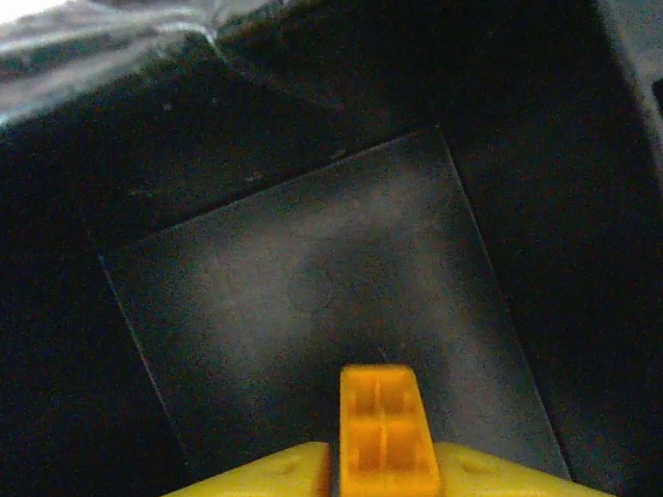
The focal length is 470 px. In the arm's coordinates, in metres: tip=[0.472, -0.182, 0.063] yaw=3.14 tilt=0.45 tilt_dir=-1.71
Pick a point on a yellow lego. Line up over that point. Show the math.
Yellow lego: pixel (389, 472)
Going straight down, the gripper lands at: (380, 466)
Error right in the picture ~ 0.000 m
Error up in the picture ~ 0.006 m
Picture right, in the arm's axes = (cos(yaw), sin(yaw)) = (cos(3.14), sin(3.14)) = (-1.000, 0.002)
Picture up, in the arm's axes = (-sin(yaw), cos(yaw)) = (-0.002, -1.000)
Move = error right * picture right + error up * picture up = 0.000 * (-1.000, 0.002) + 0.006 * (-0.002, -1.000) = (0.000, -0.006) m
New position = tip + move = (0.472, -0.182) + (0.000, -0.006) = (0.472, -0.188) m
Length of the move = sqrt(0.000**2 + (-0.006)**2) = 0.006 m
Lined up to begin with (within 0.02 m)? 0.006 < 0.02, so yes
